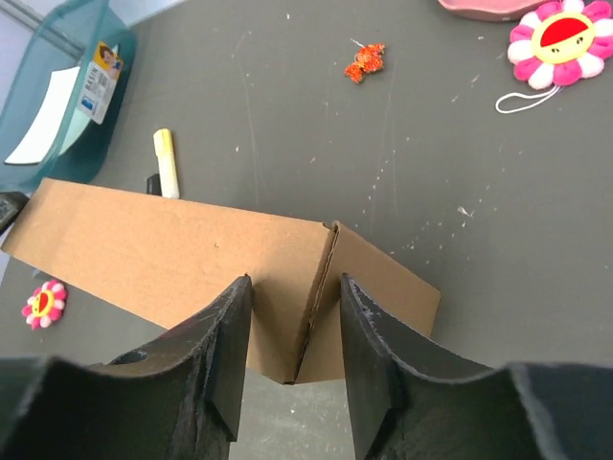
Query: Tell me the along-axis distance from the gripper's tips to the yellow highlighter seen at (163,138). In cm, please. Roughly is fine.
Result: About 35 cm.
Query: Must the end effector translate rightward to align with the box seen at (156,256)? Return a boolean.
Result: False
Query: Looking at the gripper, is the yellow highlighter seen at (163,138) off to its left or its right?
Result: Left.
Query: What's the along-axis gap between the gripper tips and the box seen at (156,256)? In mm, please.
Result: About 31 mm.
